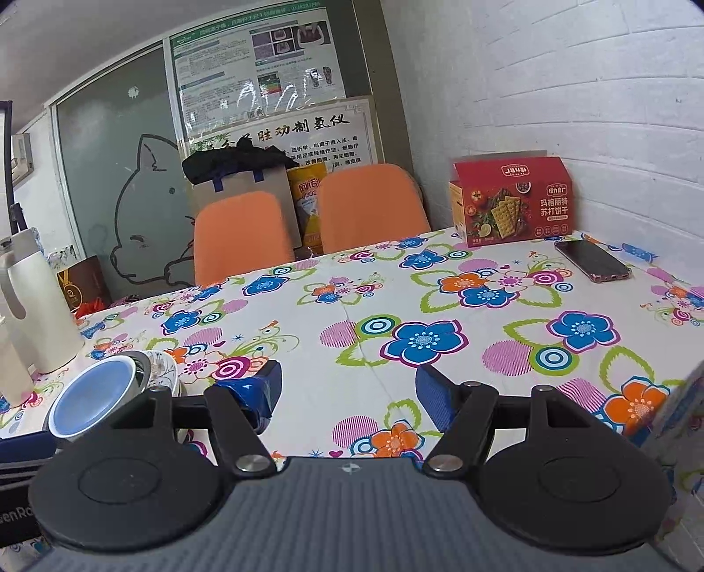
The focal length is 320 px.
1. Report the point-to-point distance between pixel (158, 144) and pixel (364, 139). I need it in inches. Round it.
41 inches
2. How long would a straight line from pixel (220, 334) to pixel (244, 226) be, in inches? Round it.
27 inches
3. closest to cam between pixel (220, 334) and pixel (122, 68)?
pixel (220, 334)
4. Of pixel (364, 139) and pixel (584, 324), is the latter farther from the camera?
nope
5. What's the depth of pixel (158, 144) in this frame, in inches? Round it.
53 inches
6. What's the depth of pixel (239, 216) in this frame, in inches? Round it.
42 inches
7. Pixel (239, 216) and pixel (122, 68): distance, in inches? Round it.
49 inches
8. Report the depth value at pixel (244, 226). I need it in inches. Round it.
41 inches
